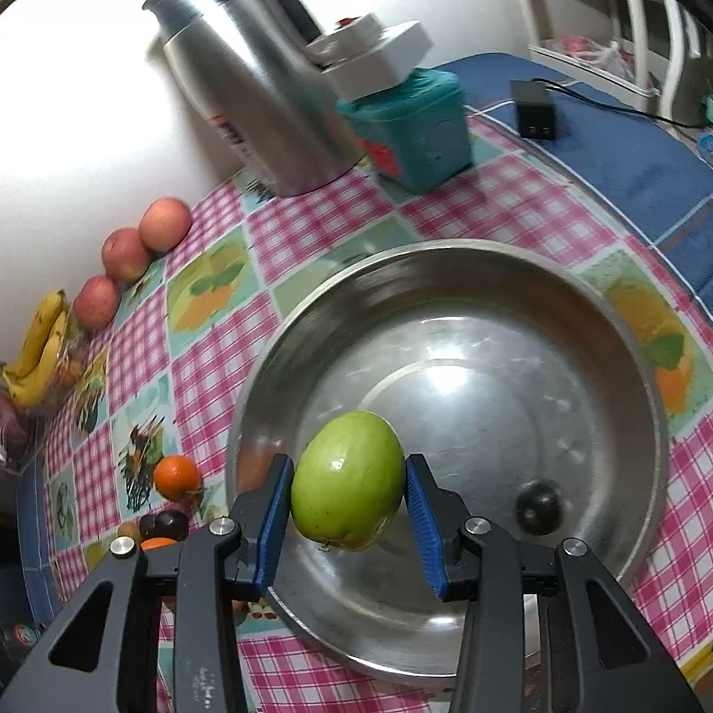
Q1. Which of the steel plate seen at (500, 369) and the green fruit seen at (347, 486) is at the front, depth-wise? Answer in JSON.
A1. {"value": "green fruit"}

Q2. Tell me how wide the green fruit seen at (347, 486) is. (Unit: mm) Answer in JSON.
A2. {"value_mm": 36}

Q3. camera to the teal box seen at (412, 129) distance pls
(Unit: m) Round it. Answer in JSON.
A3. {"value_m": 0.18}

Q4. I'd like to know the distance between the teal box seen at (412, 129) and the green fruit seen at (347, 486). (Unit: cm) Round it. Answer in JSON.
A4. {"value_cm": 22}

